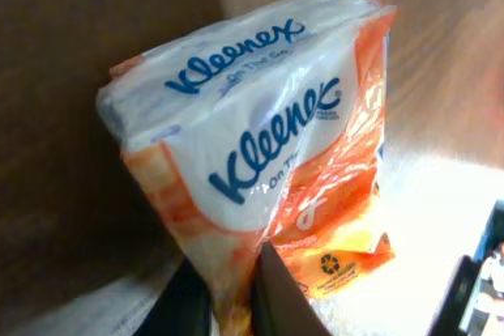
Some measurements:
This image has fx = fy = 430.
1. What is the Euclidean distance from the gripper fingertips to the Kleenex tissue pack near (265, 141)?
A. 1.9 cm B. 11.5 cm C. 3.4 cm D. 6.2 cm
C
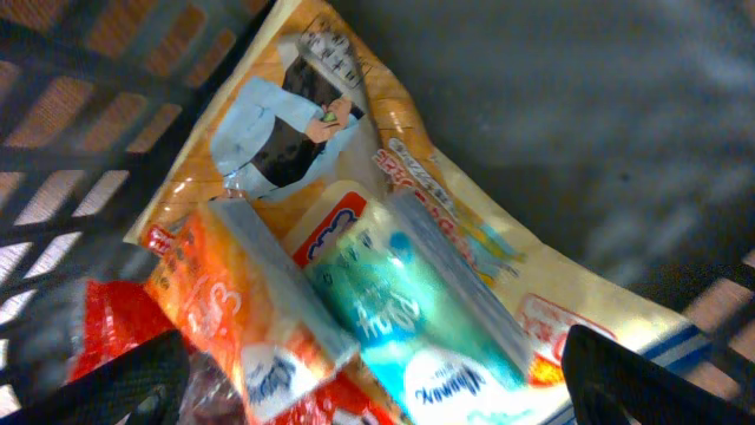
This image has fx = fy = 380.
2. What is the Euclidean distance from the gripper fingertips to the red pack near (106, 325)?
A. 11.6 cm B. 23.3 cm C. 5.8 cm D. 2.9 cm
A
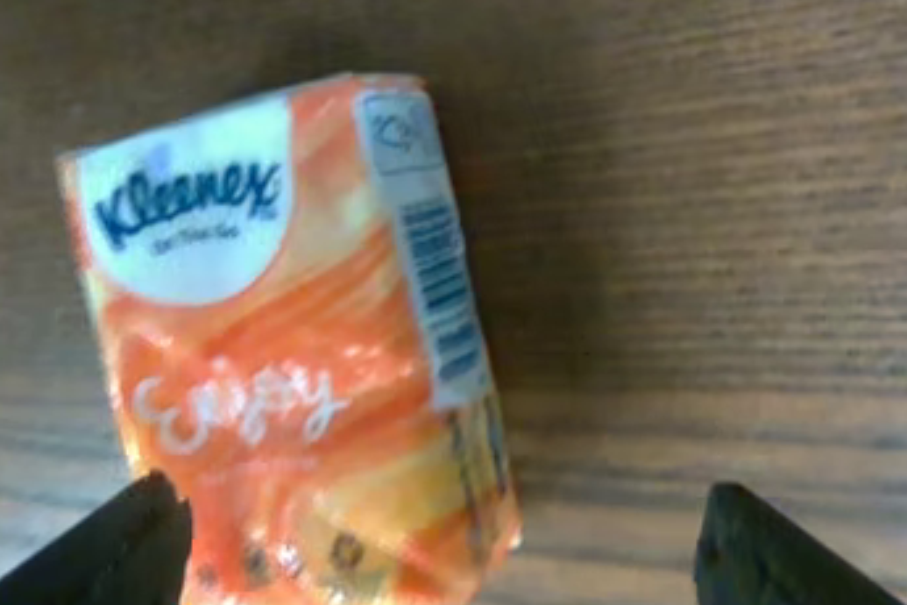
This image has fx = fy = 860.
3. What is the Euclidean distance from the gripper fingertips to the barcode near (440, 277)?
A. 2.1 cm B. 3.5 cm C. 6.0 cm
B
